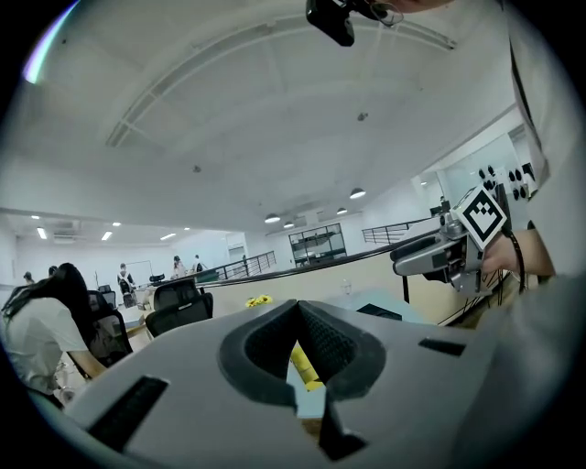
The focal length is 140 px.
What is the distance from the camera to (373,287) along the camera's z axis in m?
0.996

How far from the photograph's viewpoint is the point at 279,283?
3.568ft

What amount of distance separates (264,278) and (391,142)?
378.5 centimetres

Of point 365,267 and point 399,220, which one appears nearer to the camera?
point 365,267

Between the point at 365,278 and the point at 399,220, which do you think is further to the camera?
the point at 399,220

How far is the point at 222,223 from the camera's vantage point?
4183 millimetres

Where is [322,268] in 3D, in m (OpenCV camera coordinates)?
(0.211, 0.283, 1.052)

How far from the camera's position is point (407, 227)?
13.234 ft

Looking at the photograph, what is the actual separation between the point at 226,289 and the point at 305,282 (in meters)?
0.730

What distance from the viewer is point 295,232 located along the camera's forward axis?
279.20 inches

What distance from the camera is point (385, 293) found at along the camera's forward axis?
0.871 meters

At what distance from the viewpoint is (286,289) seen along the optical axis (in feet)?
3.543

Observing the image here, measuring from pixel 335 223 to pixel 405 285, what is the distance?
6.186m

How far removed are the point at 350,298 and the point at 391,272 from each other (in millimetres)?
412

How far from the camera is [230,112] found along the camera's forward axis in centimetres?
175.0

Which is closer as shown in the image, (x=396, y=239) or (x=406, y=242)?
(x=406, y=242)

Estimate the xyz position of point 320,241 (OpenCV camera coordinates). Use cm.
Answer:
(128.5, 43.8, 697.2)

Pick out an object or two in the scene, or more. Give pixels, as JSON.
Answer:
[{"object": "box", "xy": [306, 368]}]
